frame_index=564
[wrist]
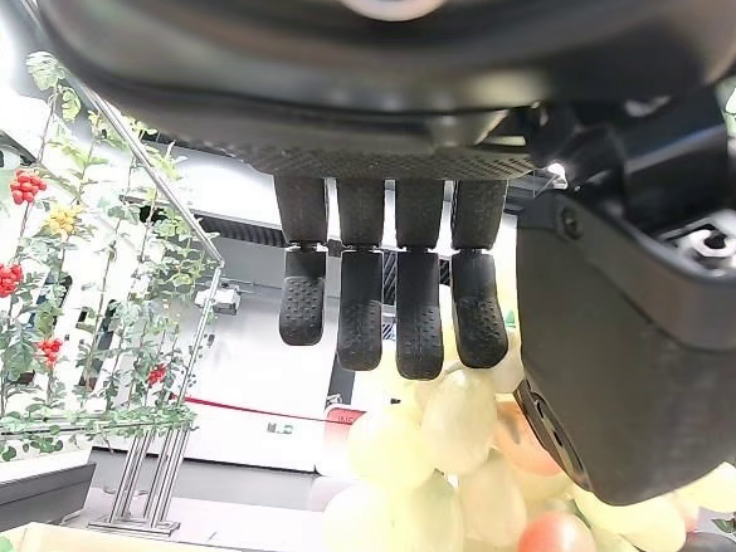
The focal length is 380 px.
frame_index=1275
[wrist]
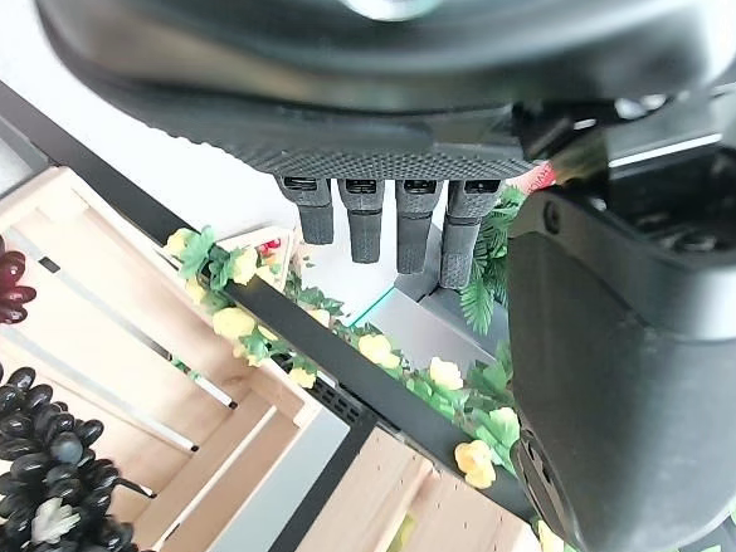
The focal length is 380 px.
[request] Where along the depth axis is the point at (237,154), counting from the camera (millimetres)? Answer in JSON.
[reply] {"result_mm": 70}
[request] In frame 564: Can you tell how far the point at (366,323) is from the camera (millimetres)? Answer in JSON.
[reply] {"result_mm": 132}
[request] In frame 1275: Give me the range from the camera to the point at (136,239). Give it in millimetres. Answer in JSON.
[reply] {"result_mm": 370}
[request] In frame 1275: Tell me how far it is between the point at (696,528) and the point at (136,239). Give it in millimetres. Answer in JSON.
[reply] {"result_mm": 419}
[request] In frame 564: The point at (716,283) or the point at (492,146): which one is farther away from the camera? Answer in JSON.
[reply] {"result": "point at (492,146)"}
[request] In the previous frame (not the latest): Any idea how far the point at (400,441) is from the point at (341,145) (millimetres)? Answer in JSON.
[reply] {"result_mm": 92}
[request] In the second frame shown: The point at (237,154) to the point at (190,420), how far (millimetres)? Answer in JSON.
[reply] {"result_mm": 605}
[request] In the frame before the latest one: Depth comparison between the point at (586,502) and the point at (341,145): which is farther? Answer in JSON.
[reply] {"result": "point at (586,502)"}
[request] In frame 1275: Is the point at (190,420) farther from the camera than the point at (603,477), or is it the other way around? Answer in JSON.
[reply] {"result": "point at (190,420)"}
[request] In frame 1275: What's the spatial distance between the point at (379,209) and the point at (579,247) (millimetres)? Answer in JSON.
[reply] {"result_mm": 107}
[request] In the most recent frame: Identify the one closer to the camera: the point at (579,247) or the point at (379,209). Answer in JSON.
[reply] {"result": "point at (579,247)"}
